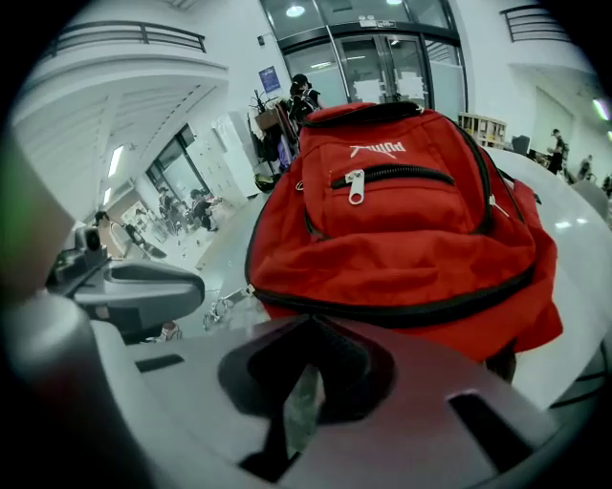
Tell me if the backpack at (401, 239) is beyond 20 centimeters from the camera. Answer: No
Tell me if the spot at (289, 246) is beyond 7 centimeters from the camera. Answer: Yes
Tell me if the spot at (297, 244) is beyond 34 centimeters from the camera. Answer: No
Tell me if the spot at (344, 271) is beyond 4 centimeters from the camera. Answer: Yes
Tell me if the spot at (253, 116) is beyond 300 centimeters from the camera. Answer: No
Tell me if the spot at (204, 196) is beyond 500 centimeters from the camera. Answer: No
